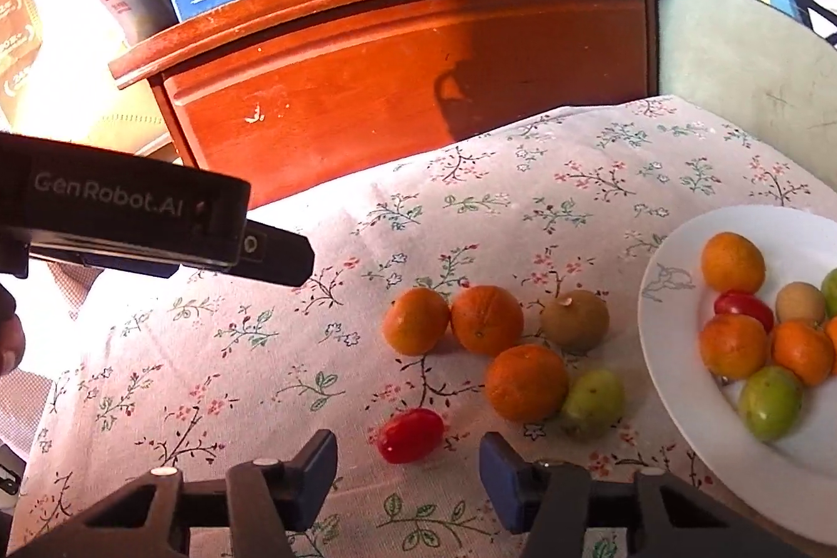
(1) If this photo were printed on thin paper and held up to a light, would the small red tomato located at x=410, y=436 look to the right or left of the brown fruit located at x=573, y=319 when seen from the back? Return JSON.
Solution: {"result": "right"}
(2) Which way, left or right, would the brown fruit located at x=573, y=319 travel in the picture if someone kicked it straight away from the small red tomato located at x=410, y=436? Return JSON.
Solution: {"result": "right"}
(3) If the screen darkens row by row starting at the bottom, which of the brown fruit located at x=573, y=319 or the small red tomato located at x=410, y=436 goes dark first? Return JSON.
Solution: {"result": "the small red tomato"}
